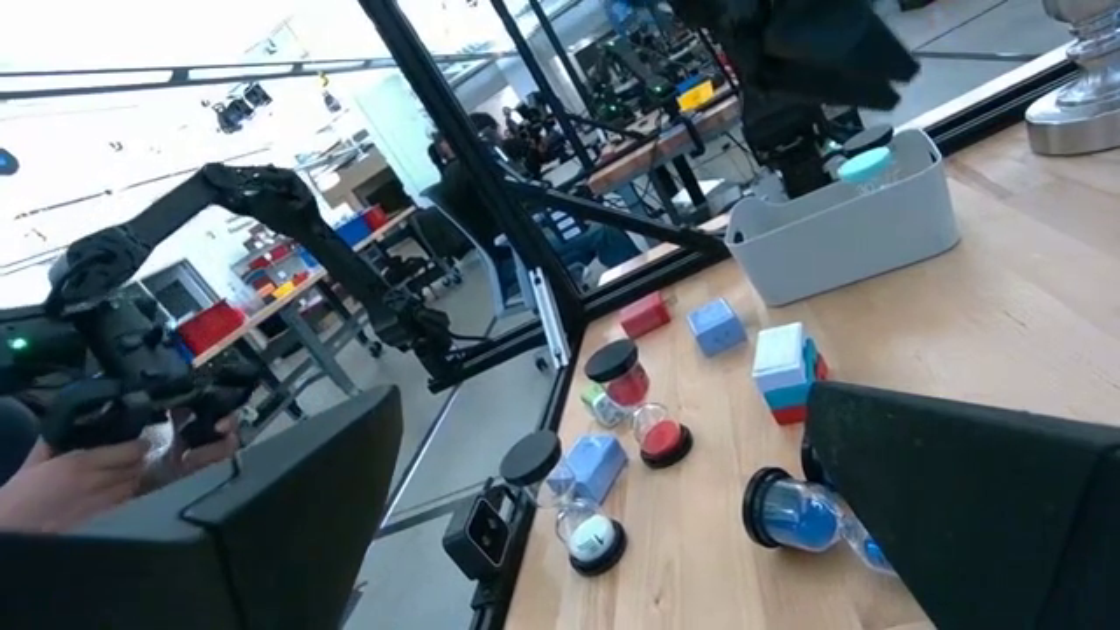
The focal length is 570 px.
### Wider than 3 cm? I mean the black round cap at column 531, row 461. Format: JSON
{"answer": true}

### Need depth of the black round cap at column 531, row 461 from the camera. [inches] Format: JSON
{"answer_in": 14.9}

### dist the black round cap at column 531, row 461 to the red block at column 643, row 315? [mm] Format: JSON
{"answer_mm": 354}

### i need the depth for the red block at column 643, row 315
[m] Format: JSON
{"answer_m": 0.698}

